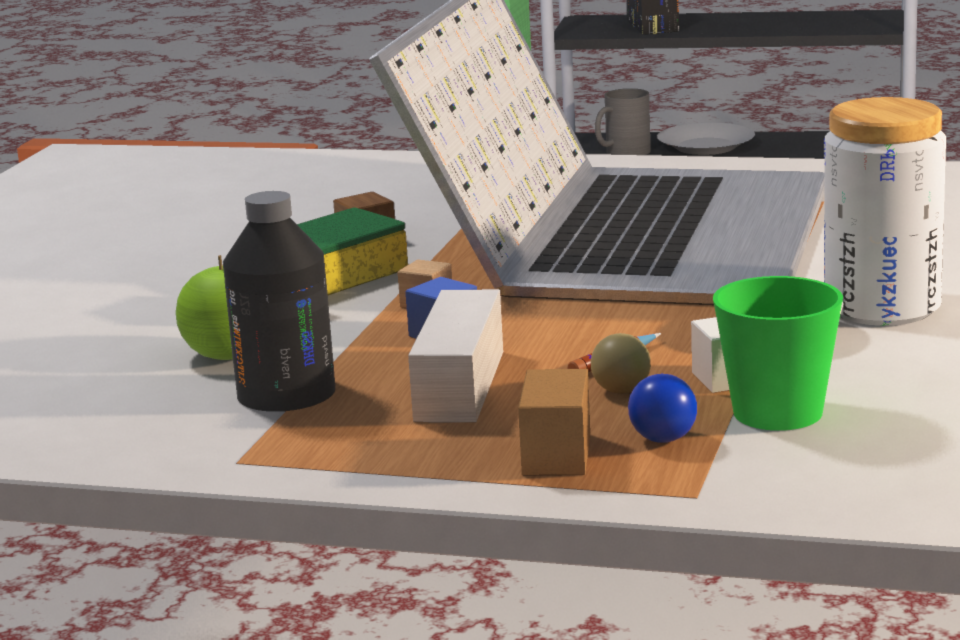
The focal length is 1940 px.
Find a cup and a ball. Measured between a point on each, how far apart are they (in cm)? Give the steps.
Cup: at (778, 350), depth ≈ 119.1 cm
Ball: at (620, 362), depth ≈ 126.7 cm
Difference across the image ≈ 9.2 cm
Depth difference = 126.7 − 119.1 = 7.6 cm
Straight-line distance = √(difference across the image² + depth difference²) = √(9.2² + 7.6²) = 11.9 cm
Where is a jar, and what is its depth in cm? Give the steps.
Location: (885, 209)
Edges: (880, 325), (886, 97)
Size in the image = √((886 − 880)² + (325 − 97)²) = 228 px
Actual size ≈ 16.2 cm
Distance from the camera = focal length × actual size ÷ size in the image = 1940 × 16.2 ÷ 228 = 137.8 cm
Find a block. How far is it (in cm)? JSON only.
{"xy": [456, 356], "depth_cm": 124.3}
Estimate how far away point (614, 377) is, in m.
1.270
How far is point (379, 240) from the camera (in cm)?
152.9
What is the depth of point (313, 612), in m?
2.379
